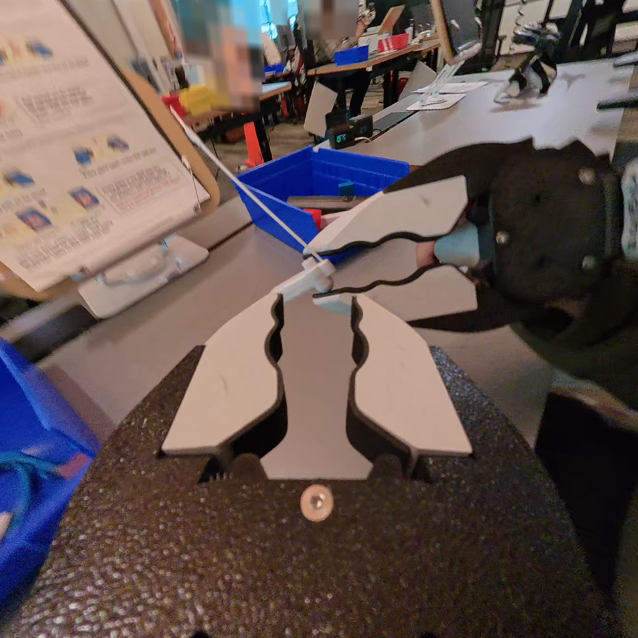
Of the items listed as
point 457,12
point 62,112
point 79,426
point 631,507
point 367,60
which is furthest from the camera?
point 367,60

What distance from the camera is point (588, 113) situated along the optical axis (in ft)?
2.380

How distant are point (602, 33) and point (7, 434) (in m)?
3.742

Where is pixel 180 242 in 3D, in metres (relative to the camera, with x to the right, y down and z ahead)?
(-0.312, -0.174, 0.605)

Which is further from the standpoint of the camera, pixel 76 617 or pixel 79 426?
pixel 79 426

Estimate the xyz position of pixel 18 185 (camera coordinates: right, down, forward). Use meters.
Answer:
(-0.376, -0.167, 0.334)

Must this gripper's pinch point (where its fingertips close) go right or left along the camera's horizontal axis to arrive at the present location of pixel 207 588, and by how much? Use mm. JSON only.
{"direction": "left", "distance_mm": 16}

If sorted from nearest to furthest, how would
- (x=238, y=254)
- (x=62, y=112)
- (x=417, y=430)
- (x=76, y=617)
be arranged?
(x=76, y=617)
(x=417, y=430)
(x=62, y=112)
(x=238, y=254)

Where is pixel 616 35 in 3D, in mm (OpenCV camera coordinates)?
(3364, -3199, 3023)

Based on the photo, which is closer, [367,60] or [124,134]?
[124,134]

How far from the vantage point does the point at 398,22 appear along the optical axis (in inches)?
130.79

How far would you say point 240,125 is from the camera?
1.841 metres

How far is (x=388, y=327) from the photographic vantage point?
0.101 meters

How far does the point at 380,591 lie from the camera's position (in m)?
0.039

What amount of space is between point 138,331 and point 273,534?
466 mm

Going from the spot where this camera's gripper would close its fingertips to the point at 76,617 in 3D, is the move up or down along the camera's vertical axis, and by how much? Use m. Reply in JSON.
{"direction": "down", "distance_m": 0.052}

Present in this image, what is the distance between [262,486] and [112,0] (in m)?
7.595

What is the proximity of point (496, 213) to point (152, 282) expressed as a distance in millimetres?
547

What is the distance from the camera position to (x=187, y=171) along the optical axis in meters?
0.461

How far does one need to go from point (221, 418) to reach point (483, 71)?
15.956 feet

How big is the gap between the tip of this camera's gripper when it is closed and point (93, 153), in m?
0.461

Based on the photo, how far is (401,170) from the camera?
1.512 ft

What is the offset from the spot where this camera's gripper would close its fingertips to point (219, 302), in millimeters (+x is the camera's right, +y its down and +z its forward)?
(-163, -16, 295)

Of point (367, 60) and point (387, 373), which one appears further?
point (367, 60)

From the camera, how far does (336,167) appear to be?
1.904ft

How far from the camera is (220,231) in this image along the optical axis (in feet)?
2.030

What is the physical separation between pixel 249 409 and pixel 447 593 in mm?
51
